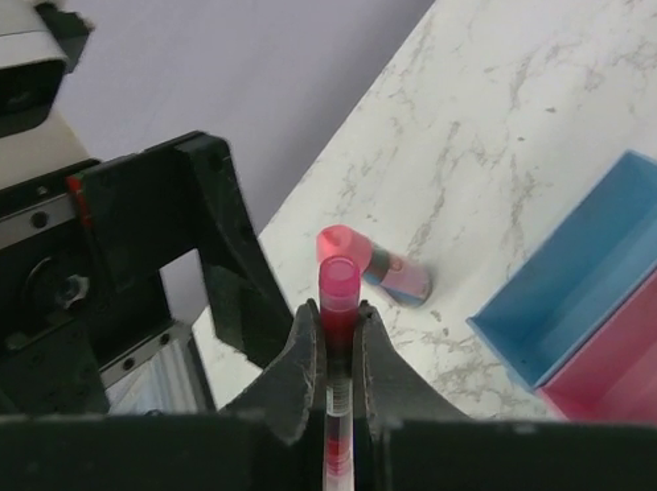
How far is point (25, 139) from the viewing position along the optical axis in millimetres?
179

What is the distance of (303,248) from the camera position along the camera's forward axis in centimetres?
69.2

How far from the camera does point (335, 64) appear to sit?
747 mm

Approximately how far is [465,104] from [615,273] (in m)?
0.271

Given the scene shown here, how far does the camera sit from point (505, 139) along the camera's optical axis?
0.517m

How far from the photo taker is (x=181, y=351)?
2.684ft

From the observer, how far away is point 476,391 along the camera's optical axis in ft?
1.426

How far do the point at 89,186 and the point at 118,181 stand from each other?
11mm

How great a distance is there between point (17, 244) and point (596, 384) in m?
0.347

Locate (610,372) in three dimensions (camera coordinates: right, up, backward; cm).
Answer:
(19.3, -8.7, -34.4)

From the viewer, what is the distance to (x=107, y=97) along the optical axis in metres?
0.653

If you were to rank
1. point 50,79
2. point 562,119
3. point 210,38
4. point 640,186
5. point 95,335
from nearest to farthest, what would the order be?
point 50,79 < point 95,335 < point 640,186 < point 562,119 < point 210,38

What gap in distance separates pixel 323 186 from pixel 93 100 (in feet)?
1.010

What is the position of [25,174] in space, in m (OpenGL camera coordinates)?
(-0.104, 0.024, -0.181)

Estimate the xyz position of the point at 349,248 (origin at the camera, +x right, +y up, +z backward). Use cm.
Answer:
(1.8, -0.3, -43.7)

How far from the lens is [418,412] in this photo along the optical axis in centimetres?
7.6

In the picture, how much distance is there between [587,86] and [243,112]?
44.8cm

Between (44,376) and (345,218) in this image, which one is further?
(345,218)

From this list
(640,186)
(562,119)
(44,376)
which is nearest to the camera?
(44,376)

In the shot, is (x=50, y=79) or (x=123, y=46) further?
(x=123, y=46)

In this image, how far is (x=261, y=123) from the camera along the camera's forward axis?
751 mm

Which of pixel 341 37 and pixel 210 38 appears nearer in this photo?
pixel 210 38

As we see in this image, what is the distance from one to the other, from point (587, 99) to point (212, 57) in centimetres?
45.8
